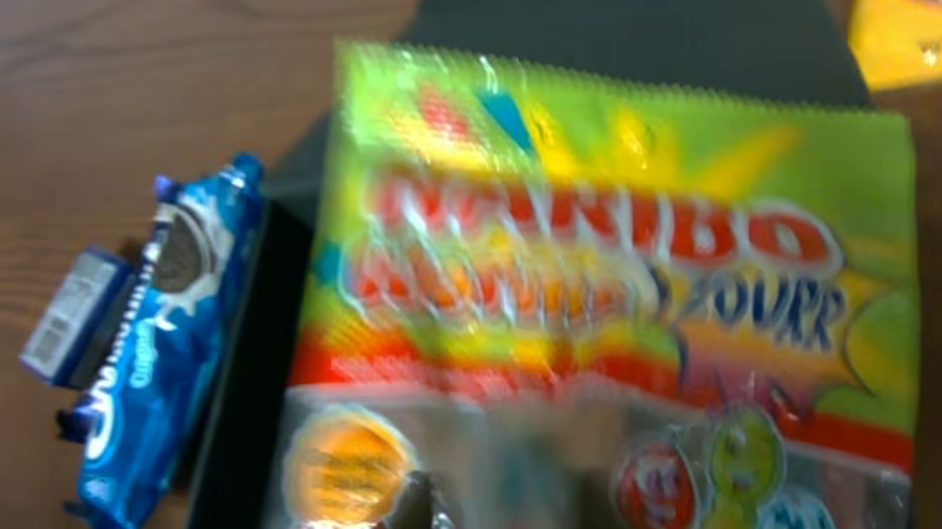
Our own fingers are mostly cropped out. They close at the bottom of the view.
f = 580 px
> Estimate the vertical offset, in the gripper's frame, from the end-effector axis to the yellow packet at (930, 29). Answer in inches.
up 3.0
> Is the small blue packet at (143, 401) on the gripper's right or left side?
left
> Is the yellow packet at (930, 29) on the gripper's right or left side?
right
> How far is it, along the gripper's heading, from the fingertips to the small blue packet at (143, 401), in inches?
5.8
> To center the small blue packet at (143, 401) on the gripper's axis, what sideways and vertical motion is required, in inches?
left 6.4 and down 3.1
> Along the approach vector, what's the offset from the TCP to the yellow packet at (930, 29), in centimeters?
16.5
